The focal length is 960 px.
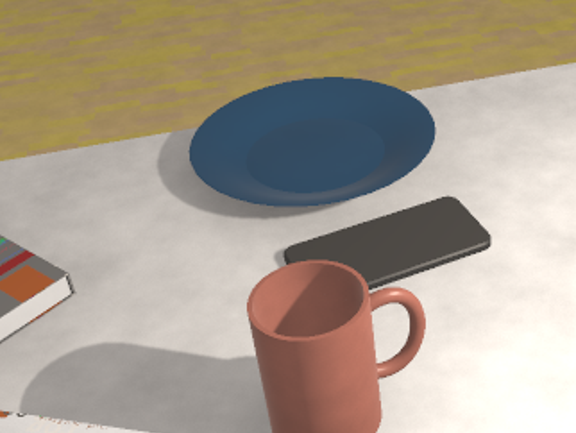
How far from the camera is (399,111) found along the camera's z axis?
893 mm

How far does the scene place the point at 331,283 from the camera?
59.4 centimetres

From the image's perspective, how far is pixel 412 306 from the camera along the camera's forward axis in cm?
58.6

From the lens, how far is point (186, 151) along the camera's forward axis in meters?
0.911

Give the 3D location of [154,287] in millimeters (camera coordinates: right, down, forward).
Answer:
(-99, 53, 754)

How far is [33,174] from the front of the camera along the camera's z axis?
0.911 metres

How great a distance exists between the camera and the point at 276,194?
0.821m

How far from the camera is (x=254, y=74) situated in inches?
99.98

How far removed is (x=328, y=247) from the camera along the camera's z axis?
0.751 metres

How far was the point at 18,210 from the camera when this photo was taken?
0.865 m
